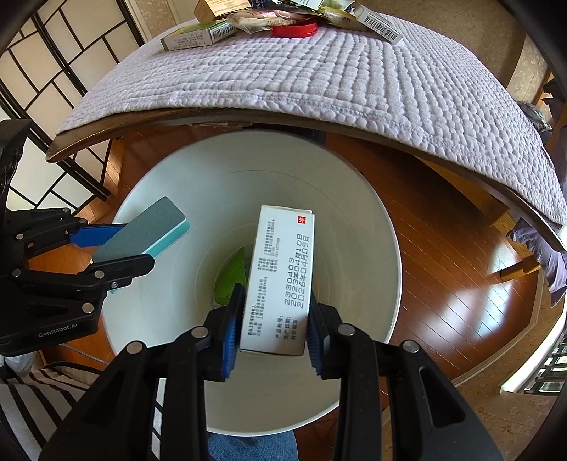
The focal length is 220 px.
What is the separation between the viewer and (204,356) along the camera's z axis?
0.069m

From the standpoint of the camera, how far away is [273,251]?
100 mm

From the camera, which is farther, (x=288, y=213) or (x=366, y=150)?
(x=366, y=150)

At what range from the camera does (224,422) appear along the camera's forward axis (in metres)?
0.129

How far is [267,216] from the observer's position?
0.107 metres

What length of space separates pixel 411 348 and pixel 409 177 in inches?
47.41

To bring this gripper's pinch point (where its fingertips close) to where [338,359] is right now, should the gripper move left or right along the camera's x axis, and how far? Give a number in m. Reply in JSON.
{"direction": "right", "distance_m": 0.023}

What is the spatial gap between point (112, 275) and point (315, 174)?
183mm

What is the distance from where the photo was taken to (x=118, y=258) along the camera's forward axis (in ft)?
0.407

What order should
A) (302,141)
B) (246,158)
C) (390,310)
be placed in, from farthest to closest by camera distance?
(246,158) > (302,141) > (390,310)

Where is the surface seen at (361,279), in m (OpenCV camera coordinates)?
(0.072, 0.033, 0.166)

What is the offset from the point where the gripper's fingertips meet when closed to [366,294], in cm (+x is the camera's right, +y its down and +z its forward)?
(7.3, 0.7, 2.8)

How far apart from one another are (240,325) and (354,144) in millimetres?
1243

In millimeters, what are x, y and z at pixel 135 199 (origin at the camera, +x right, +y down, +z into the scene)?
(-149, -43, 202)

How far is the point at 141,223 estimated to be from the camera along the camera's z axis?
0.156 metres

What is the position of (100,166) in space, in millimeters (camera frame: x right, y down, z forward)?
(-1311, -549, 1214)

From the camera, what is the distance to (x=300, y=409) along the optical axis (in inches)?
4.98

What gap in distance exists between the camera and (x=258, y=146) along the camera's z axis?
20.2cm

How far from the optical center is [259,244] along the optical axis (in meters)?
0.101

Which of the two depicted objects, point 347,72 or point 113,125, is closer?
point 347,72

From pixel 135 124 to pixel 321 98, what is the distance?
0.459 ft

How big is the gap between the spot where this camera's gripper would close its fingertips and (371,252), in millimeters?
87

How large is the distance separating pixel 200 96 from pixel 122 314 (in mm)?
214

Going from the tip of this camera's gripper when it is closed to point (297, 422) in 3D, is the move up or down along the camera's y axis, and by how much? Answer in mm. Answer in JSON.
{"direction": "down", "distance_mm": 93}

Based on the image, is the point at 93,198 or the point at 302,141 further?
the point at 93,198

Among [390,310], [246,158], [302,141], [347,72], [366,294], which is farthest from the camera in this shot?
[246,158]

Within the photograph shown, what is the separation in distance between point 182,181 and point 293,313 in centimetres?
20.0
